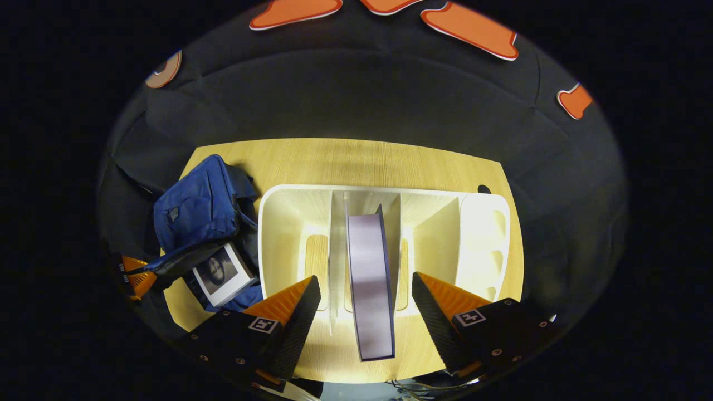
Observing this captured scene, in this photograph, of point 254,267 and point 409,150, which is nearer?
point 254,267

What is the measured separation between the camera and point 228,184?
294mm

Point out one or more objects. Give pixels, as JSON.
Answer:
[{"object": "schoolbag", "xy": [198, 209]}]

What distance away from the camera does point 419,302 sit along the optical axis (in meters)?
0.119

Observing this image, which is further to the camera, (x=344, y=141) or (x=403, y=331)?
(x=344, y=141)

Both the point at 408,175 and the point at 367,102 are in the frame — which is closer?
the point at 367,102

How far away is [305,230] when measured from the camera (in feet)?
1.167

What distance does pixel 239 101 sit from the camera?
25.1 cm

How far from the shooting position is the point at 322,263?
34.2 centimetres

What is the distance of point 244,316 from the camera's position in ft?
0.211

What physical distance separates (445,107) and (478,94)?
78 mm

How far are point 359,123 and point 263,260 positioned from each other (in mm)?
353

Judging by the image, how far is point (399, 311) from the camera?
0.313 metres

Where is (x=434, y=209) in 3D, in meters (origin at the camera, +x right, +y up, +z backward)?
(0.113, -0.007, -0.243)

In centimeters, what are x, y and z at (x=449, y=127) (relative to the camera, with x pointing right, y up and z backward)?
(20.4, 19.4, -32.3)

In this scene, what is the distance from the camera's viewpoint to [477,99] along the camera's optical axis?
8.63 inches

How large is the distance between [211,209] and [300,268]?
23.2 cm

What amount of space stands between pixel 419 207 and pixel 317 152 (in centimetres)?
31.3
